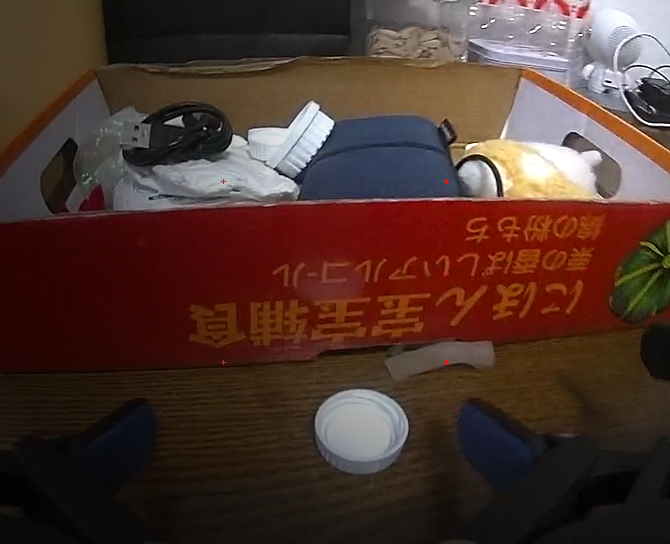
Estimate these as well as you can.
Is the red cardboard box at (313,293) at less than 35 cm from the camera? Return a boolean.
True
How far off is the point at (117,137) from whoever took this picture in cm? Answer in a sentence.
From the lens, the point at (117,137) is about 25.1 cm away.
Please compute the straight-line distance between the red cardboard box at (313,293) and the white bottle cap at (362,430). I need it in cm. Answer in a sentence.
The direct distance between the red cardboard box at (313,293) and the white bottle cap at (362,430) works out to 4.9 cm.
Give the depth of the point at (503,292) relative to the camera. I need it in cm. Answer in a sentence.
Measured from the camera, the point at (503,292) is 19.1 cm away.
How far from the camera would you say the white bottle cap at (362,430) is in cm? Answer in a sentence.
The range from the camera to the white bottle cap at (362,430) is 16.5 cm.
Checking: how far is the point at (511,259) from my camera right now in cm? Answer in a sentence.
From the viewpoint of this photo, the point at (511,259) is 18.2 cm away.
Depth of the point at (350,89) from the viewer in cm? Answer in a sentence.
The camera's distance to the point at (350,89) comes out to 36.4 cm.
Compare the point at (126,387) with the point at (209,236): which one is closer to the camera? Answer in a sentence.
Depth-wise, of the point at (126,387) and the point at (209,236), the nearer is the point at (209,236).
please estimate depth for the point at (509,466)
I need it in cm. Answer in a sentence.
The depth of the point at (509,466) is 10.8 cm.
